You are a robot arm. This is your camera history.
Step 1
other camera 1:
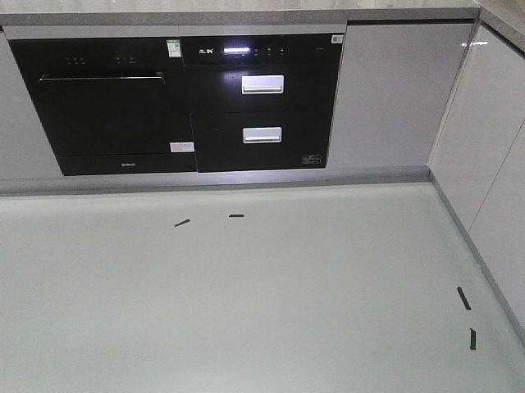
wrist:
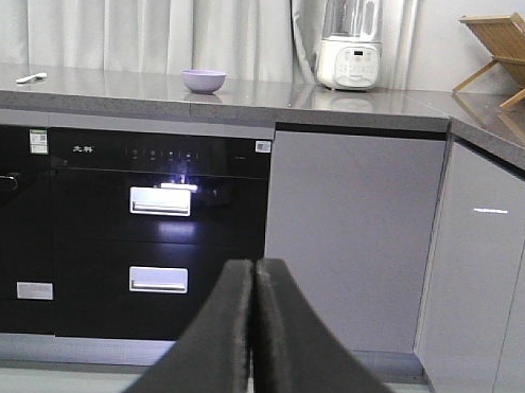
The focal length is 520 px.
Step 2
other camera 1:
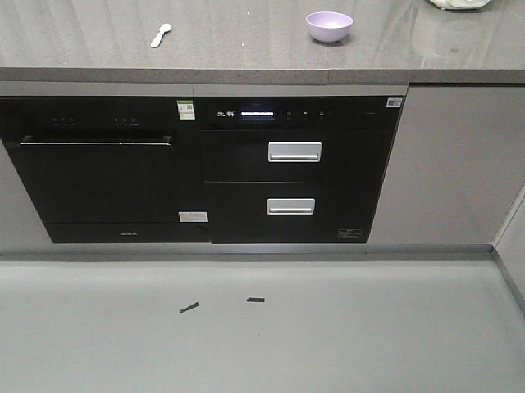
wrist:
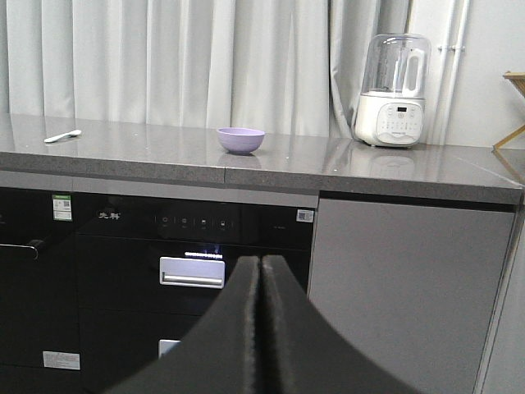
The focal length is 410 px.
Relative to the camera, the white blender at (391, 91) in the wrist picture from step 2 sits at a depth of 1.4 m.
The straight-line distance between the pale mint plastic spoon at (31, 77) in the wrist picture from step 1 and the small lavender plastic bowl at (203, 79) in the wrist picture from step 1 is 0.5 m.
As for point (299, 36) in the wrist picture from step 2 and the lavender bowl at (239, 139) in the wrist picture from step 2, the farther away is point (299, 36) in the wrist picture from step 2.
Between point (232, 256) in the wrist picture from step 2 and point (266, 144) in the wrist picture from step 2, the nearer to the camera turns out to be point (232, 256) in the wrist picture from step 2.
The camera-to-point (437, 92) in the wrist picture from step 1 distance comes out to 1.9 m.
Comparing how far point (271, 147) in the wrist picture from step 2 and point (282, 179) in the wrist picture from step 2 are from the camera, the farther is point (271, 147) in the wrist picture from step 2.
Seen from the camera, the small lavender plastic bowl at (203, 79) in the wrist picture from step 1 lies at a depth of 1.5 m.
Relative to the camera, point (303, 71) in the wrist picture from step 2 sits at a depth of 1.5 m.
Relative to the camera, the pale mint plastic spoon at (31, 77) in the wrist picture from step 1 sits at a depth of 1.5 m.
